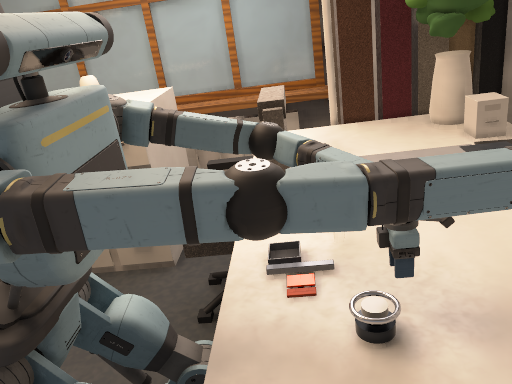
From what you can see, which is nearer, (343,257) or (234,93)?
(343,257)

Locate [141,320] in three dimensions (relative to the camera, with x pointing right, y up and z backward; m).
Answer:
(-0.300, -0.336, -1.124)

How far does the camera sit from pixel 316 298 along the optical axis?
40.49 inches

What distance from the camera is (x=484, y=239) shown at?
116.4 centimetres

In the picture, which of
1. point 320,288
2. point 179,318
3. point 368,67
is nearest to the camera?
point 320,288

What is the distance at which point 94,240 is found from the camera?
0.52 metres

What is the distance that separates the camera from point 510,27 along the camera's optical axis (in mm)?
2175

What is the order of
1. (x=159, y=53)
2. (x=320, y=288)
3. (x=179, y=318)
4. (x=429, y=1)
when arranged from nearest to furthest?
(x=320, y=288)
(x=429, y=1)
(x=179, y=318)
(x=159, y=53)

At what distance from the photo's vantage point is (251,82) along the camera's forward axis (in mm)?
3566

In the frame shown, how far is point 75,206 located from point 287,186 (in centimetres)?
24.9

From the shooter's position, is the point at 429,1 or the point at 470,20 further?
the point at 470,20

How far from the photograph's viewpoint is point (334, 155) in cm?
97.2

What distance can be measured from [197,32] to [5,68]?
303.9 cm

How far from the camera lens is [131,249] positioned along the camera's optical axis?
8.755 ft

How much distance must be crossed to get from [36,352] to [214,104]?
273.1cm

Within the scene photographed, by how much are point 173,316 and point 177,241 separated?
1.85 meters

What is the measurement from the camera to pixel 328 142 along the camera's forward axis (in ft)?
7.18

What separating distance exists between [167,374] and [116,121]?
70.8 centimetres

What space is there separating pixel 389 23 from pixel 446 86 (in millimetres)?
459

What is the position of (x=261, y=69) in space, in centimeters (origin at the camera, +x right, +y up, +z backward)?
(4.5, 100.4, -352.1)

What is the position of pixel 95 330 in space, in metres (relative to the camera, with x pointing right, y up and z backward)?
(-0.413, -0.357, -1.106)

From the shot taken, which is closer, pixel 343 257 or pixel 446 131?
pixel 343 257

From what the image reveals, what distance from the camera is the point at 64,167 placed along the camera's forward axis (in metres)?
0.73
